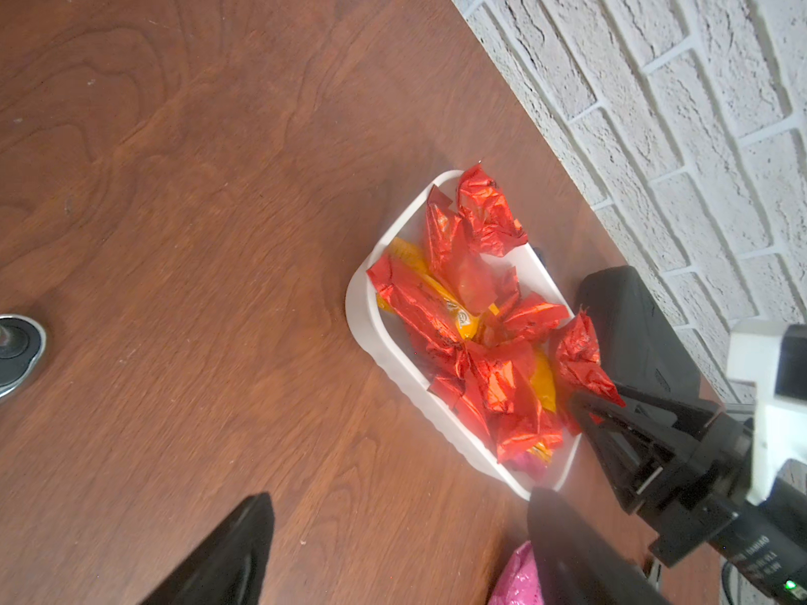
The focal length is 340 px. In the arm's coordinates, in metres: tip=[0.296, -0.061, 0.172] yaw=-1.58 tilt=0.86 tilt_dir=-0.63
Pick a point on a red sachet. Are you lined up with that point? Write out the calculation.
Red sachet: pixel (496, 230)
Where the gripper would land, going straight down: (266, 430)
Gap right in the image ≈ 0.146 m
Gap up in the image ≈ 0.139 m
Image right, in the arm's axes = (cos(yaw), sin(yaw)) = (cos(-1.58), sin(-1.58)) = (-0.009, -1.000)
Image up, in the arm's axes = (-sin(yaw), cos(yaw)) = (1.000, -0.009)
Move = gap right * image right + gap up * image up = 0.146 * (-0.009, -1.000) + 0.139 * (1.000, -0.009) = (0.138, -0.147) m
New position = tip + move = (0.296, -0.061) + (0.138, -0.147) = (0.434, -0.208) m
Distance to move = sqrt(0.138^2 + (-0.147)^2) = 0.202 m
Lined up (within 0.02 m)? 0.202 >= 0.02, so no
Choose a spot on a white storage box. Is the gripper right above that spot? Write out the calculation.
White storage box: pixel (378, 332)
Where the gripper would land, going straight down: (266, 430)
Gap right in the image ≈ 0.046 m
Gap up in the image ≈ 0.058 m
Image right, in the arm's axes = (cos(yaw), sin(yaw)) = (cos(-1.58), sin(-1.58)) = (-0.009, -1.000)
Image up, in the arm's axes = (-sin(yaw), cos(yaw)) = (1.000, -0.009)
Move = gap right * image right + gap up * image up = 0.046 * (-0.009, -1.000) + 0.058 * (1.000, -0.009) = (0.058, -0.047) m
New position = tip + move = (0.296, -0.061) + (0.058, -0.047) = (0.354, -0.108) m
Distance to move = sqrt(0.058^2 + (-0.047)^2) = 0.075 m
Lined up (within 0.02 m)? 0.075 >= 0.02, so no
